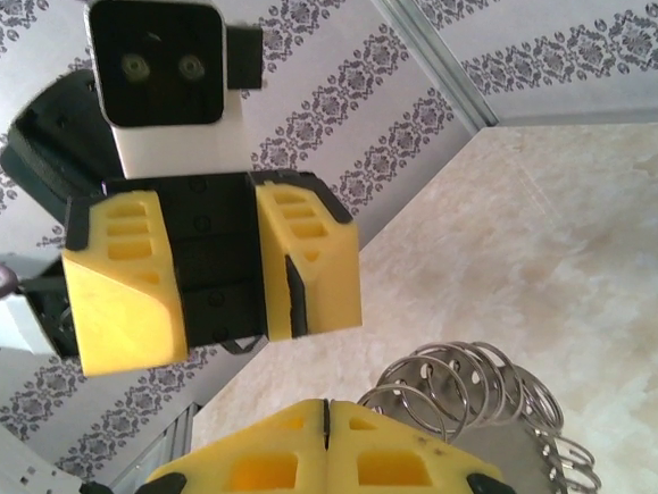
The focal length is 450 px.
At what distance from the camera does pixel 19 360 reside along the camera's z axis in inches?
28.29

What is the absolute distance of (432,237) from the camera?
0.620 meters

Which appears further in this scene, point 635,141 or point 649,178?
point 635,141

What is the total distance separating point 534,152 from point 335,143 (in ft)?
1.038

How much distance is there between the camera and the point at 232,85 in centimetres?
16.7

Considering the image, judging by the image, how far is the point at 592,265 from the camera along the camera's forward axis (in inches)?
15.20

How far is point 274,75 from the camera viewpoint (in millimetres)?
714

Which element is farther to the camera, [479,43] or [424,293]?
[479,43]

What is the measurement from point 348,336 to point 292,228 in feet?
1.563

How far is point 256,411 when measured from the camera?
24.40 inches

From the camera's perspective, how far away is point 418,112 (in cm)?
78.3

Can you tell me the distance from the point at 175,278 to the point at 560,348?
0.336 m

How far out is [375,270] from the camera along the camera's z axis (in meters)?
0.670

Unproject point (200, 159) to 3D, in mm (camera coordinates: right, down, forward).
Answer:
(-50, -34, 174)

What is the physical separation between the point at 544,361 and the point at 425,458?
0.329 meters

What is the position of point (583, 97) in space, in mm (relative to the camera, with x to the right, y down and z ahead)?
(327, -193, 574)

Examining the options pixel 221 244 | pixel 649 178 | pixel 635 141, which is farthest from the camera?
pixel 635 141
